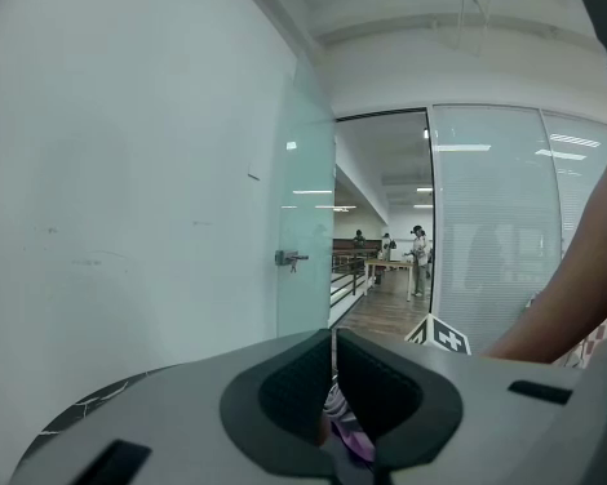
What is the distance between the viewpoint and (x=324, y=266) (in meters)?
1.597

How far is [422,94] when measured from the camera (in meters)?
1.230

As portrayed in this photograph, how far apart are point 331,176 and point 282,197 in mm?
693

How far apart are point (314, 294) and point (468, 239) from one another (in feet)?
4.085

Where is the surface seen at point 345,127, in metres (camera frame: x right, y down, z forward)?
(0.416, -1.229, 1.843)

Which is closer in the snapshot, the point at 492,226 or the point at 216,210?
the point at 216,210

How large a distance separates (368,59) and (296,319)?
93.52 inches

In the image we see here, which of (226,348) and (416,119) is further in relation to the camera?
(416,119)

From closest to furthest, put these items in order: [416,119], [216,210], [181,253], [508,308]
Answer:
[181,253]
[216,210]
[508,308]
[416,119]

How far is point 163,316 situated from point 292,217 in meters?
0.844

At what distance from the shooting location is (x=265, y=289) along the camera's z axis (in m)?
1.114

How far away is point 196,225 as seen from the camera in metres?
0.755

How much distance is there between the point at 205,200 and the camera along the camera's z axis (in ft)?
2.566

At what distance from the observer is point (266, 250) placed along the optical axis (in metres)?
1.111

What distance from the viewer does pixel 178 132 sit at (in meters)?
0.635

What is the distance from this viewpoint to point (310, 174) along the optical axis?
1378 millimetres

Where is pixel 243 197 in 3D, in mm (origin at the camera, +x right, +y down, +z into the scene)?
(-300, -219, 950)

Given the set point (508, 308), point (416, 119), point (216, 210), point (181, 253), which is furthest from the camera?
point (416, 119)

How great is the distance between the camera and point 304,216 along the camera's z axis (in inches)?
51.39

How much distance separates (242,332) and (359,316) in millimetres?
2497

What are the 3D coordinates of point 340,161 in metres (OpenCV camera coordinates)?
(0.372, -0.853, 1.929)

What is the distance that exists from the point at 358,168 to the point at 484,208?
5.181 feet
